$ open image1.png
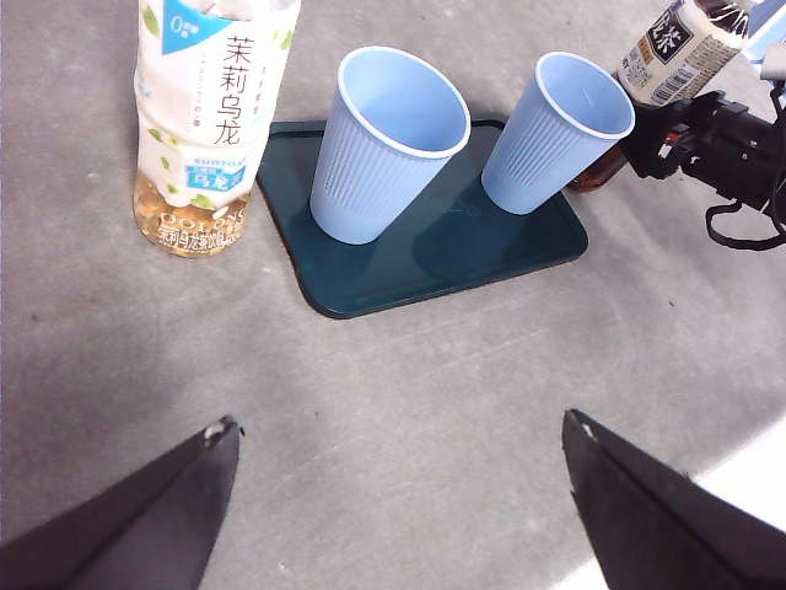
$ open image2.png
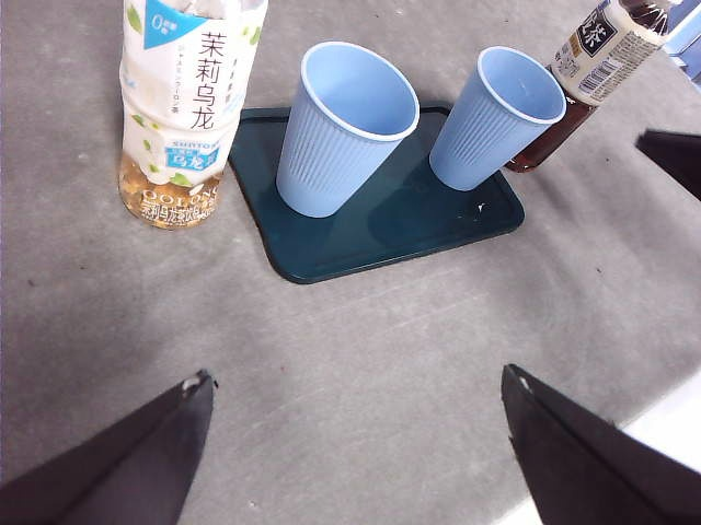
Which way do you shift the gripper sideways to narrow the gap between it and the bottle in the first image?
Left.
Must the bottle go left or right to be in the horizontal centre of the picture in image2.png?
Left.
